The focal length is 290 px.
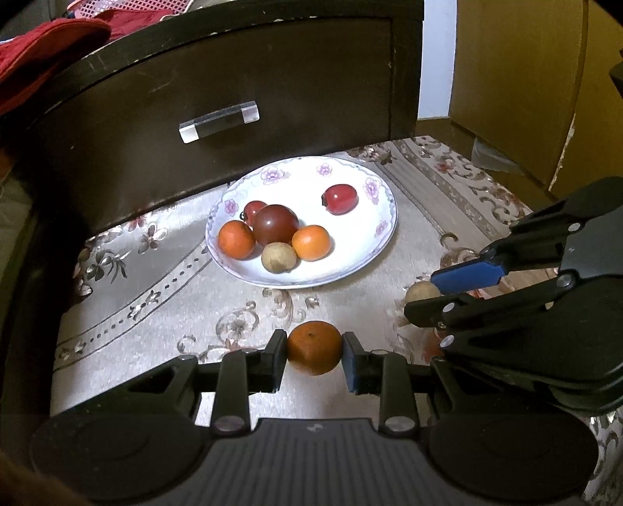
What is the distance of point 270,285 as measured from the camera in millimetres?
212

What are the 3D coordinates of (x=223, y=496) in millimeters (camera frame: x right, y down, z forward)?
(-16, 40, 37)

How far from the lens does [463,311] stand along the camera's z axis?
0.393 ft

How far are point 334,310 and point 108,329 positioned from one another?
224 millimetres

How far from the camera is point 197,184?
33.6cm

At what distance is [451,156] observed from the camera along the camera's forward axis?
0.353 metres

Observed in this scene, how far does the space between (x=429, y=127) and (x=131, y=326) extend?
967 millimetres

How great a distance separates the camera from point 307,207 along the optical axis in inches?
11.88

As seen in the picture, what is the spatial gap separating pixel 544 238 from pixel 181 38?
339 millimetres

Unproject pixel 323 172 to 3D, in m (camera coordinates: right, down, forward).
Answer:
(0.012, -0.111, 0.315)

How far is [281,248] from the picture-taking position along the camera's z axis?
0.237m

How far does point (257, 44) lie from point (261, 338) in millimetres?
292

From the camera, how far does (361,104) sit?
12.79 inches

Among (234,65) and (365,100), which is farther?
(365,100)

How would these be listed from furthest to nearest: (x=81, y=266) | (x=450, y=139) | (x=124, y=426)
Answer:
(x=450, y=139)
(x=81, y=266)
(x=124, y=426)

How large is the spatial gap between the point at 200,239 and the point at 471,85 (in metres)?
0.874

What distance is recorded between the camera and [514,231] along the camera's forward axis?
0.144 meters

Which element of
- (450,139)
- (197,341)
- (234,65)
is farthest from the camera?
(450,139)

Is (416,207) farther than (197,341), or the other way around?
(416,207)

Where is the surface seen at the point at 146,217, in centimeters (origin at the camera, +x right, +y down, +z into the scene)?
(-21.5, -6.7, 32.3)

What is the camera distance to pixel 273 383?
0.102m

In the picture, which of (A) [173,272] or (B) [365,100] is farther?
(B) [365,100]

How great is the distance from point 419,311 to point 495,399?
0.324 ft
